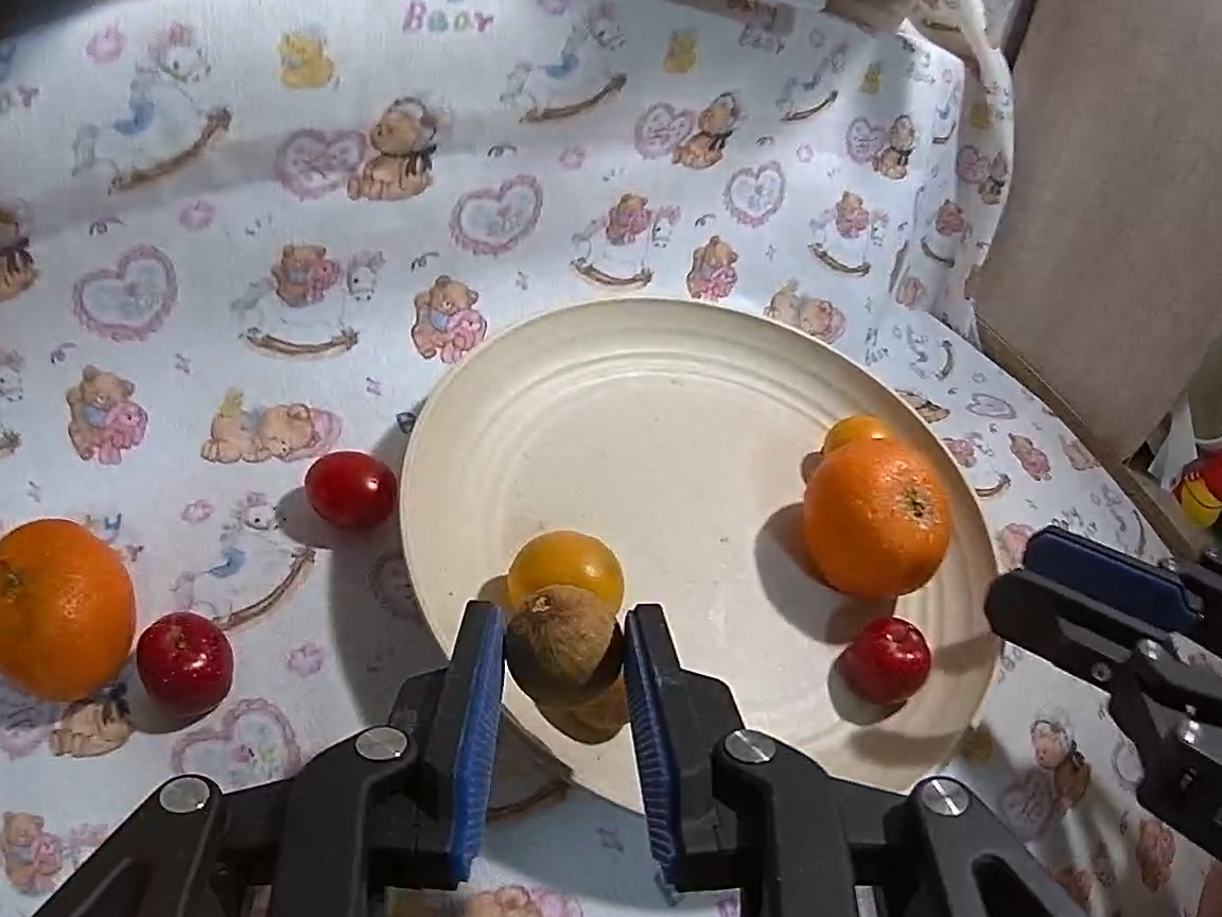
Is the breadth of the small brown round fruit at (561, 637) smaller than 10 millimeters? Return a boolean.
False

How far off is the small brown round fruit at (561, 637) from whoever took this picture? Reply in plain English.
I'd estimate 115 millimeters.

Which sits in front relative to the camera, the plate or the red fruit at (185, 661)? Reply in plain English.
It's the red fruit.

